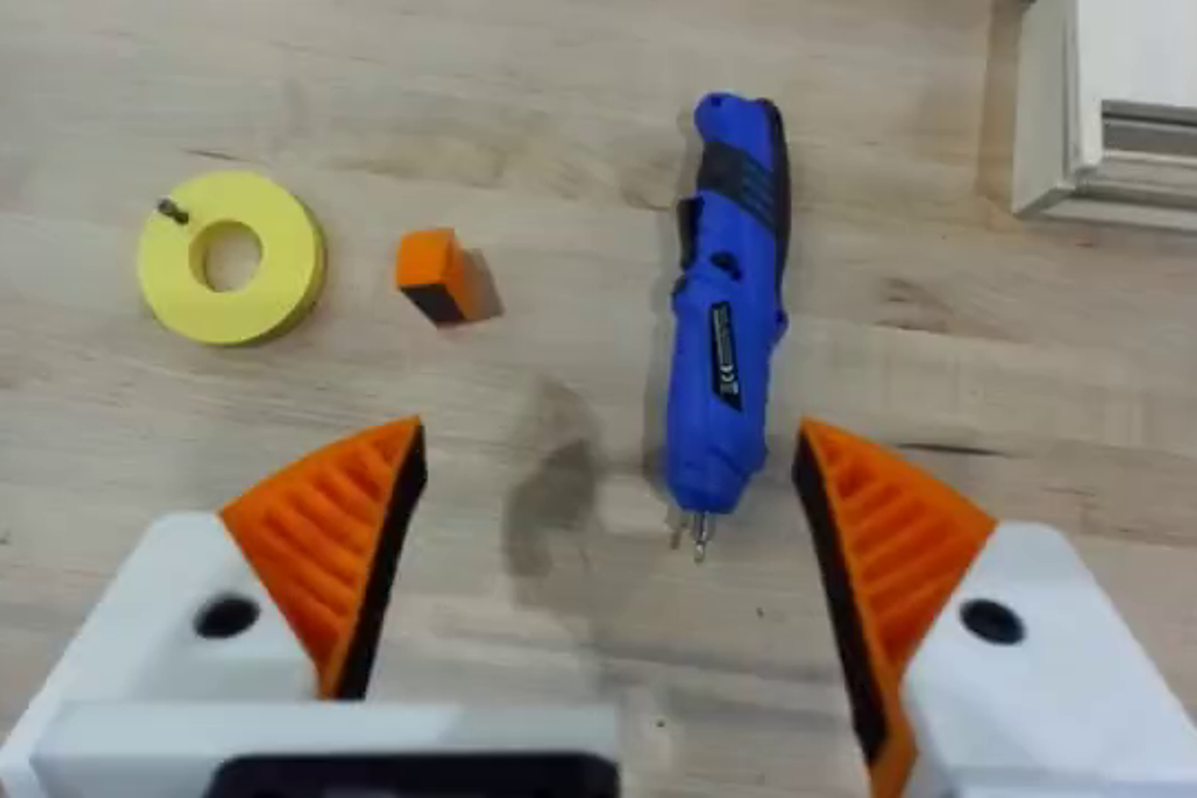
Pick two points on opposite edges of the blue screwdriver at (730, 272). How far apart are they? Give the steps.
Real size ≈ 20.3 cm
Endpoints: (719, 514), (738, 97)
Size in pixels = √((738 - 719)² + (514 - 97)²) = 417 px
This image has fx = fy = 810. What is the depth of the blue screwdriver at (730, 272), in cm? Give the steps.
Depth = focal length · real size / size in pixels = 810 · 20.3 / 417 = 39.4 cm
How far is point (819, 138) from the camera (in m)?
0.434
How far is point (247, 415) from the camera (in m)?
0.414
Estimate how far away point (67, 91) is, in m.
0.434
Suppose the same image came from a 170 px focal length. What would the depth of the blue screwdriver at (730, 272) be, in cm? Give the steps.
Depth = focal length · real size / size in pixels = 170 · 20.3 / 417 = 8.3 cm
